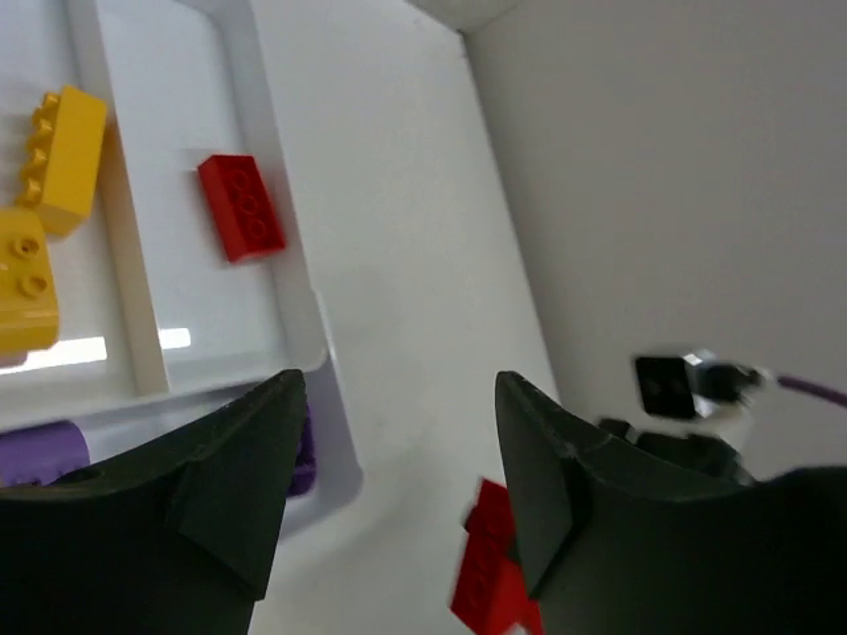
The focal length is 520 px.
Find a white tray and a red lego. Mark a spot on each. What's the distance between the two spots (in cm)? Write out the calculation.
White tray: pixel (248, 331), depth ≈ 32.8 cm
Red lego: pixel (230, 179), depth ≈ 31.6 cm
Offset across the image ≈ 9.4 cm
Depth offset = 32.8 - 31.6 = 1.2 cm
Straight-line distance = √(offset across the image² + depth offset²) = √(9.4² + 1.2²) = 9.5 cm
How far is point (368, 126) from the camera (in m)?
0.49
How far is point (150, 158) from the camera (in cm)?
30.1
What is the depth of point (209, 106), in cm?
34.2
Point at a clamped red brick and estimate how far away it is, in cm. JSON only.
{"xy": [492, 602], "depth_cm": 21.8}
